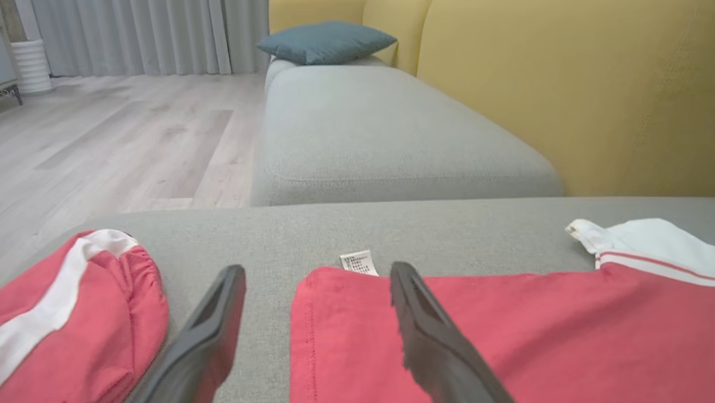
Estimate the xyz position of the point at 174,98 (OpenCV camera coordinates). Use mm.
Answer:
(-1295, -733, 2571)

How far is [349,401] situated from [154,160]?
1607mm

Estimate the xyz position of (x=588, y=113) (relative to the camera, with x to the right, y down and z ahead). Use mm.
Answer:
(409, -155, 717)

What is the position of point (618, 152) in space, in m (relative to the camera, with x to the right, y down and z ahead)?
(0.435, -0.080, 0.669)

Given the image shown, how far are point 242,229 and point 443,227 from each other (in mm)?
217

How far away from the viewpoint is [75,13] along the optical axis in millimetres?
3068

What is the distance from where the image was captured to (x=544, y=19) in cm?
85.7

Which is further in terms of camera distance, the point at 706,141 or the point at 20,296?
the point at 706,141

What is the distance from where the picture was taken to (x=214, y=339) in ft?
0.237

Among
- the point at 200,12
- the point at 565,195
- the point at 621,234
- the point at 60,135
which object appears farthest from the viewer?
the point at 200,12

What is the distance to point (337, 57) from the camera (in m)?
1.633

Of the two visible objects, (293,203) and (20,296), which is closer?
(20,296)

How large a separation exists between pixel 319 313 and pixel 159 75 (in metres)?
3.718

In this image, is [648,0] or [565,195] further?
[565,195]

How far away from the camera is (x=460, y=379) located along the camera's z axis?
68 mm

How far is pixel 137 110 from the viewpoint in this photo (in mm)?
2237

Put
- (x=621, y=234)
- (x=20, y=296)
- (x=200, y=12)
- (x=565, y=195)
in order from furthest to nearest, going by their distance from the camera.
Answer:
(x=200, y=12) → (x=565, y=195) → (x=621, y=234) → (x=20, y=296)

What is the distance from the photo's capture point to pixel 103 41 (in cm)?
320.0

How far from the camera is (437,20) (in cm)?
142.8

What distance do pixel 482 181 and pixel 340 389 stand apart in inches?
20.60

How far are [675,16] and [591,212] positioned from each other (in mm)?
357

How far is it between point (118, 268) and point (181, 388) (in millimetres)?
248

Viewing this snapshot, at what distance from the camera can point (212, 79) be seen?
3229 mm
